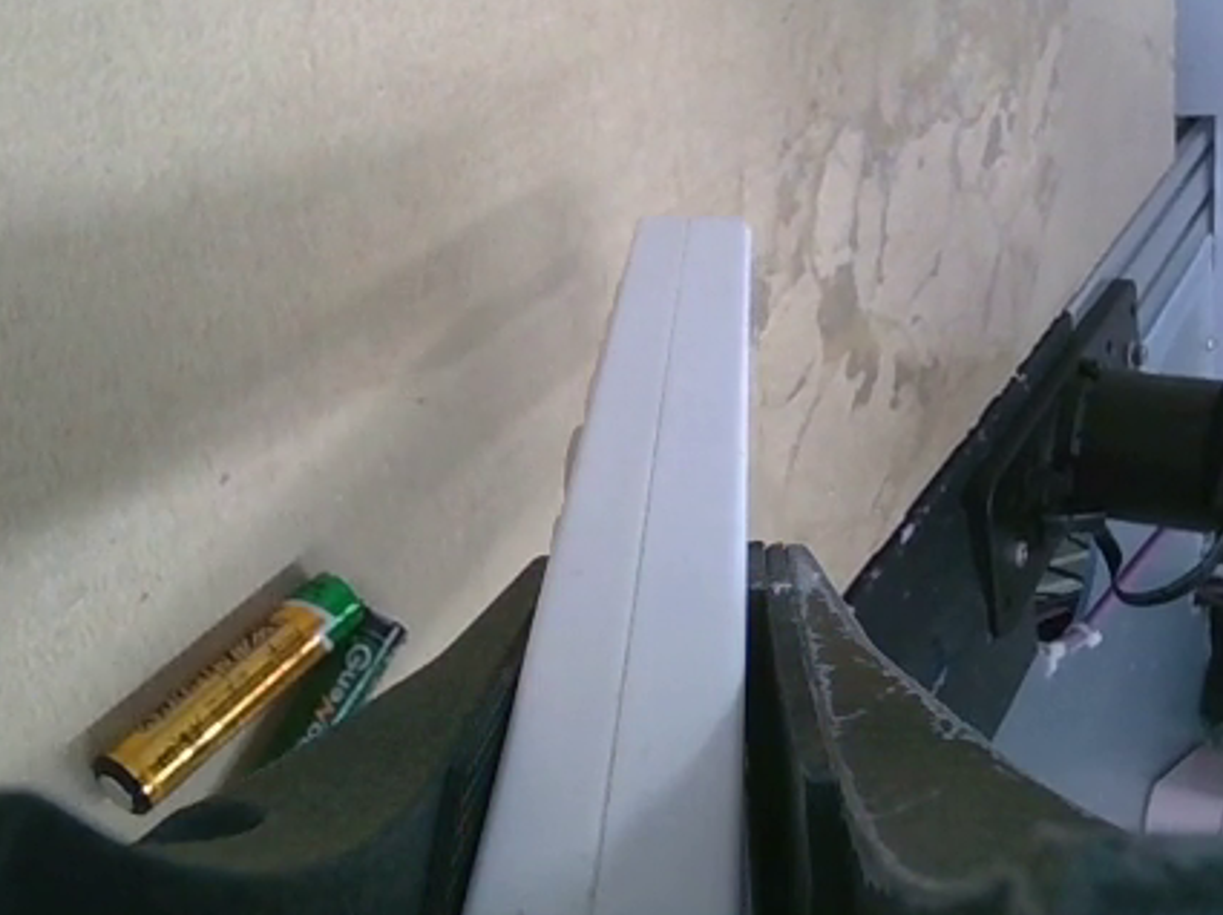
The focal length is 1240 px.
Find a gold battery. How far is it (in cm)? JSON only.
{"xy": [142, 769], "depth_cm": 16.6}
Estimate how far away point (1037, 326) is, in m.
0.510
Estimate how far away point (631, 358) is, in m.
0.153
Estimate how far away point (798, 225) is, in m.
0.325
